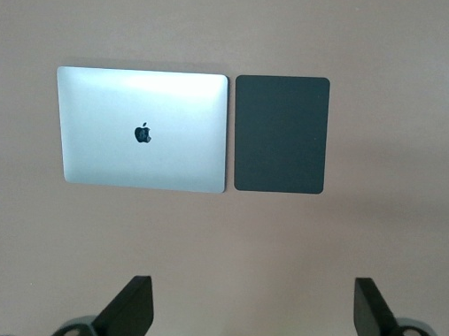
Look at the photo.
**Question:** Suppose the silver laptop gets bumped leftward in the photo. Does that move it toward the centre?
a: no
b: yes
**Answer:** a

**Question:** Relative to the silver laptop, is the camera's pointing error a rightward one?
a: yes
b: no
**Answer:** a

